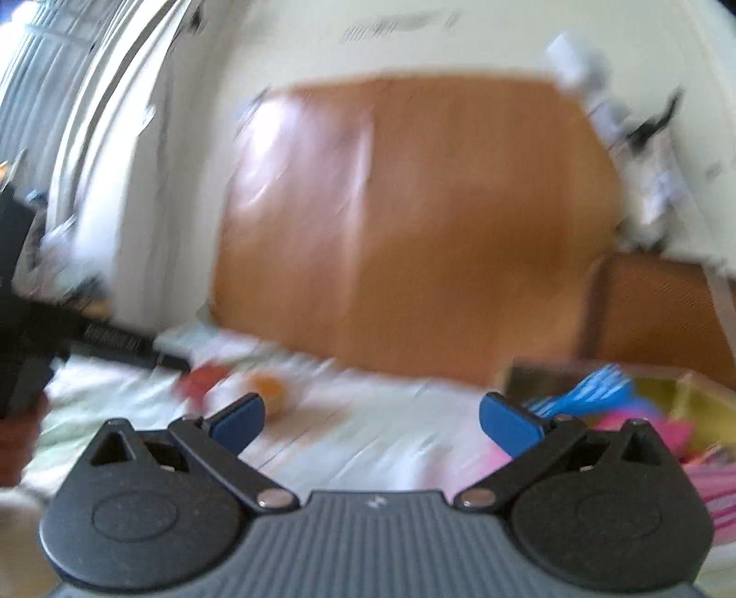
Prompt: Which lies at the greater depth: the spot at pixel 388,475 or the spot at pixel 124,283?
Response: the spot at pixel 124,283

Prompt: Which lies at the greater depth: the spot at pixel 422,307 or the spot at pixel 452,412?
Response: the spot at pixel 422,307

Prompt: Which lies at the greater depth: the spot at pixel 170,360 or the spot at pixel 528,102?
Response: the spot at pixel 528,102

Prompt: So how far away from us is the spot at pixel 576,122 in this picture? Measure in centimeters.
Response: 41.0 centimeters

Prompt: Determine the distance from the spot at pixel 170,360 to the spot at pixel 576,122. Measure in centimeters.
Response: 60.7 centimeters

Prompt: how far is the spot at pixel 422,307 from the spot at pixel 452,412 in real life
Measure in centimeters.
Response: 17.7 centimeters

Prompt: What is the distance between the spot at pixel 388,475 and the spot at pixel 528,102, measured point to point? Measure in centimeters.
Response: 56.2 centimeters

